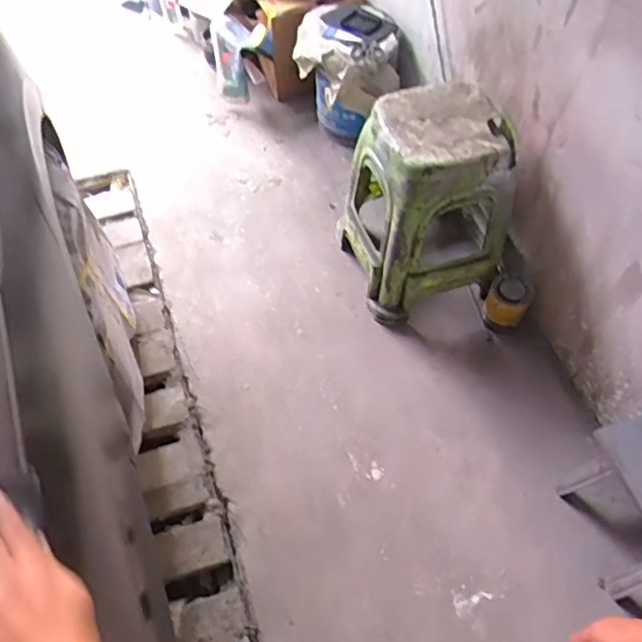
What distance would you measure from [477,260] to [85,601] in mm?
1370

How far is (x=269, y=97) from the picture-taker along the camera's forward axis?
228.8 centimetres

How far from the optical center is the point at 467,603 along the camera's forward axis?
48.86 inches

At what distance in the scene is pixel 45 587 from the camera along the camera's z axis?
1.271 feet

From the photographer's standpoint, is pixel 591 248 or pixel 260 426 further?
pixel 260 426

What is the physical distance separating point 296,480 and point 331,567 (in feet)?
0.69

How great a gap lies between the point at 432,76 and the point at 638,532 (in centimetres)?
150.2

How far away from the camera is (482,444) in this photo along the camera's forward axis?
1.42m

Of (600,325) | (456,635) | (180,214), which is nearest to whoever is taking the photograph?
(456,635)

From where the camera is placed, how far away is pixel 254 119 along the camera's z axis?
89.09 inches

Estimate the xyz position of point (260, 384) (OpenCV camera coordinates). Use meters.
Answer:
(-0.164, 0.171, 1.503)

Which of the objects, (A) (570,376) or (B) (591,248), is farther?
(A) (570,376)

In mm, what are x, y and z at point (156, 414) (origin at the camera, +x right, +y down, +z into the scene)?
(-446, 251, 1502)

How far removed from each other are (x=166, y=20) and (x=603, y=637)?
2.78 meters

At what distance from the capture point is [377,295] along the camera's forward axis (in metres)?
1.60

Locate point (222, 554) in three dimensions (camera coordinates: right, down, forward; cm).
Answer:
(-23.9, 56.6, 135.0)

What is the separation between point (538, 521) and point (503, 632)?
259 mm

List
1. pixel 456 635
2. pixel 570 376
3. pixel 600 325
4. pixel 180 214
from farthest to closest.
pixel 180 214, pixel 570 376, pixel 600 325, pixel 456 635

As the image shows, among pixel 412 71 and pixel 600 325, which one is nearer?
pixel 600 325

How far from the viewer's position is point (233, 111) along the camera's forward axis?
2.23 m

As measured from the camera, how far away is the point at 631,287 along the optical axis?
4.119 ft

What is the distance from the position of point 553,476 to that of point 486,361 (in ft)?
1.22

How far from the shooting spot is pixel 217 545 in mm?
1354
